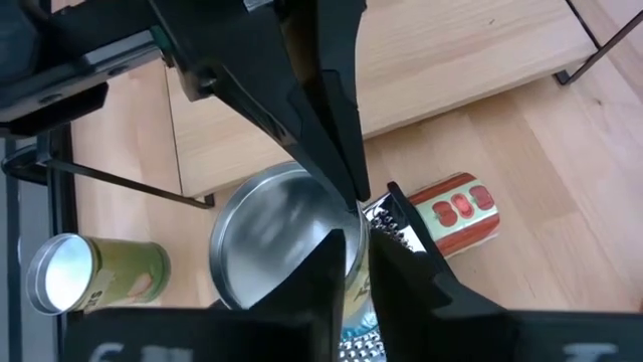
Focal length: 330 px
Query: If the aim is to nudge the metal grater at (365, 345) so it ends up nearer the silver-topped can at (90, 273), should the gripper contact the metal grater on its right or left side from the camera's perspective?
Result: right
Query: Pushing it toward the image centre, which direction does the silver-topped can at (90, 273) go: left or right?
Result: right
Query: If the image is revealed gradually from the bottom up, which of the silver-topped can at (90, 273) or the metal grater appears last?
Result: the silver-topped can
